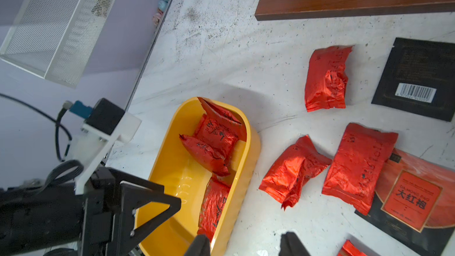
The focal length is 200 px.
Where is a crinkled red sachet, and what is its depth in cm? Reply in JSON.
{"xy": [366, 147], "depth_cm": 23.2}
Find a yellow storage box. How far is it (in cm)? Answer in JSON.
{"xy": [178, 173], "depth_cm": 37.5}
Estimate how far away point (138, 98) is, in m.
0.529
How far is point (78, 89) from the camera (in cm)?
52.2
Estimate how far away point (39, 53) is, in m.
0.421
